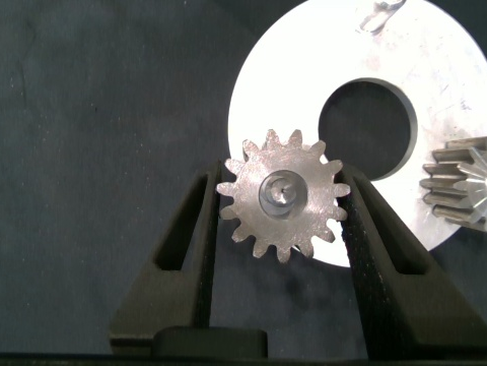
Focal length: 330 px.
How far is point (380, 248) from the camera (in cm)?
8.4
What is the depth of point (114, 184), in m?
0.17
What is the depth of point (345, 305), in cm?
17.7
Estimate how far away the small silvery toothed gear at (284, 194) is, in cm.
10.6
